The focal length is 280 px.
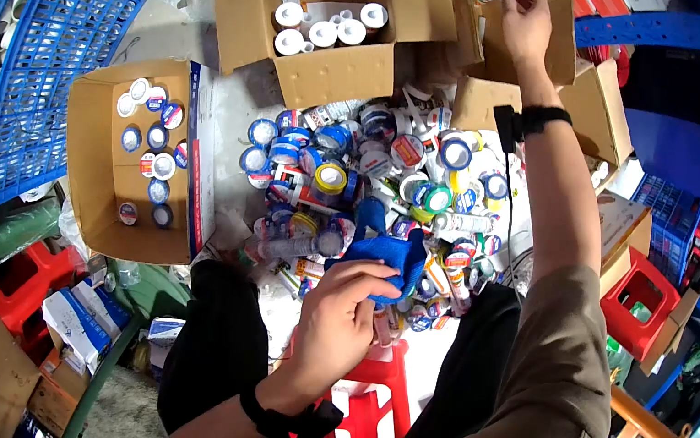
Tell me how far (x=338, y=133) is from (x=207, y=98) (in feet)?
1.044

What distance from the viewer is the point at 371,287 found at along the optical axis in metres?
0.261

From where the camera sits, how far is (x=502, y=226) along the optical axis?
79.0 centimetres

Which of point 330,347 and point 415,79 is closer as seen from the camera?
point 330,347

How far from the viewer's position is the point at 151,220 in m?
0.668

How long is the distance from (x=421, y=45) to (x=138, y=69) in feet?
2.345

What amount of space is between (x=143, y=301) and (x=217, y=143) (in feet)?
1.941

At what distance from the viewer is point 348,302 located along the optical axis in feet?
0.797

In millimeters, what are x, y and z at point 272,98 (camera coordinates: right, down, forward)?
(-186, -289, 617)

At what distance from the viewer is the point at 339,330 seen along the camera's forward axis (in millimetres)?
236

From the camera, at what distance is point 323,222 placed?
0.641 metres

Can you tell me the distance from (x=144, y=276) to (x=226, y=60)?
0.706 metres

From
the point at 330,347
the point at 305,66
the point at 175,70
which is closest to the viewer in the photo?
the point at 330,347

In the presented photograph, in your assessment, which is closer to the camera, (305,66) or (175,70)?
(305,66)

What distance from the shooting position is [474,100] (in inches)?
17.27

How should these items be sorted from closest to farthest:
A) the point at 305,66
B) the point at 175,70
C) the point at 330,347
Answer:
1. the point at 330,347
2. the point at 305,66
3. the point at 175,70

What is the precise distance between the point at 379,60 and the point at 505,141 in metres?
0.236

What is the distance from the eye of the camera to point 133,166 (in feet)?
2.003

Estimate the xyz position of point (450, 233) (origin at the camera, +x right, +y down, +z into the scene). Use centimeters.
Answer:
(24.4, 3.5, 65.9)

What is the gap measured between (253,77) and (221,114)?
4.84 inches

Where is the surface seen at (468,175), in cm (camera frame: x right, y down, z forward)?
(28.2, -10.4, 62.3)

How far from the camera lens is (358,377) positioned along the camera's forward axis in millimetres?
758
